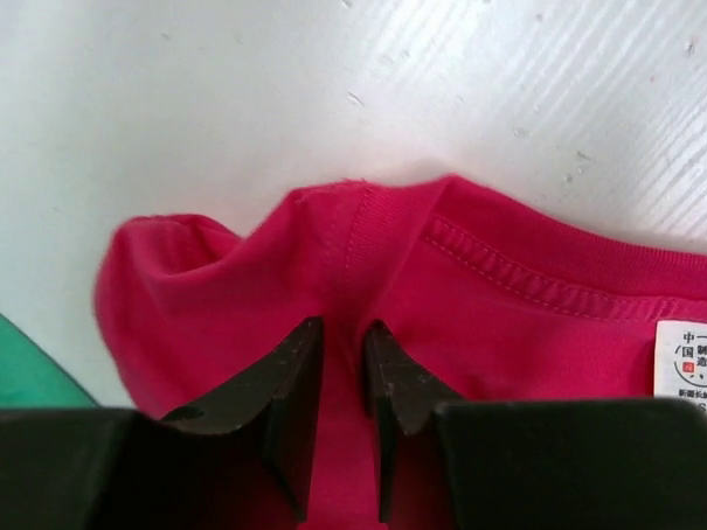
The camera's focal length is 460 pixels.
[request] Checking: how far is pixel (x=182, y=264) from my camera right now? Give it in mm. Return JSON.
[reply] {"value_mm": 156}
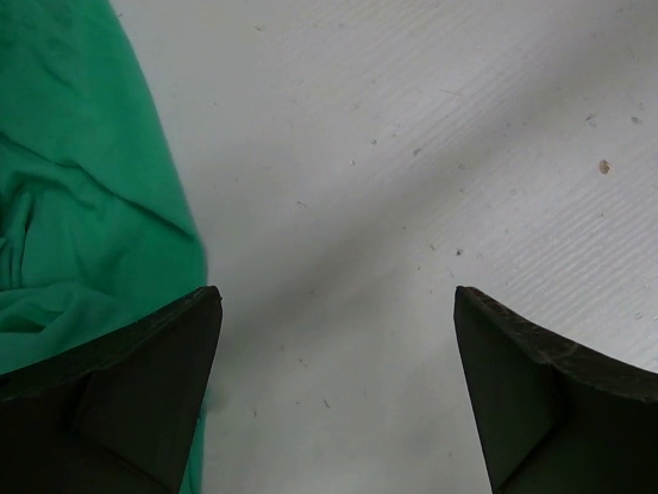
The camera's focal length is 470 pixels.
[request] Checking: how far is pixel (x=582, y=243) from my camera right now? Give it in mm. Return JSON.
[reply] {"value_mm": 184}
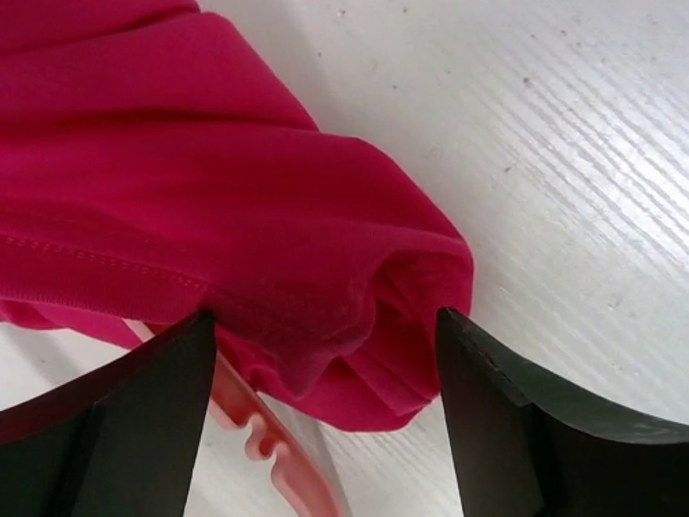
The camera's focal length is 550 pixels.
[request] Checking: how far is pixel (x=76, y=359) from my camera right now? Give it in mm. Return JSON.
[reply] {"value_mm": 224}
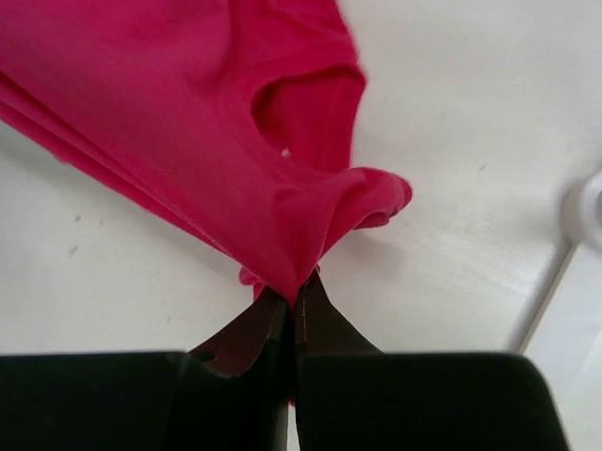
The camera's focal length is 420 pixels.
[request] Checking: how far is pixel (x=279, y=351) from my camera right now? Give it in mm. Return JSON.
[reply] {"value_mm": 78}
